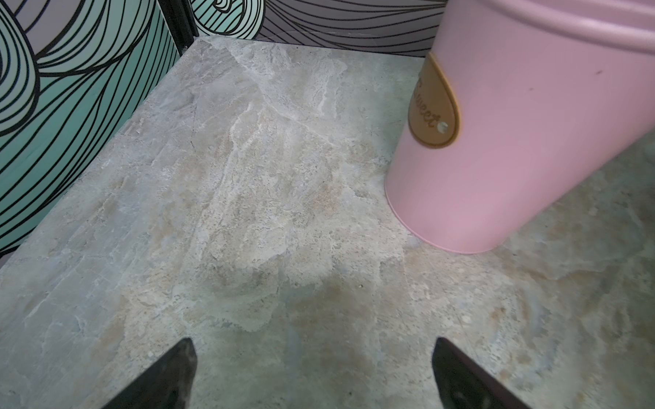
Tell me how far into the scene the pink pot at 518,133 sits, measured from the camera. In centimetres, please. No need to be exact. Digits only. 11
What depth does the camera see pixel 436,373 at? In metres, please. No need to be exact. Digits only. 0.09
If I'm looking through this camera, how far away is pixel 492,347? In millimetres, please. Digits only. 155
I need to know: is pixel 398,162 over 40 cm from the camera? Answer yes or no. no
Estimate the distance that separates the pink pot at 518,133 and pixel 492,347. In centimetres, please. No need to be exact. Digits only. 12
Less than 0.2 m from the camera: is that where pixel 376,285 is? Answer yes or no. yes
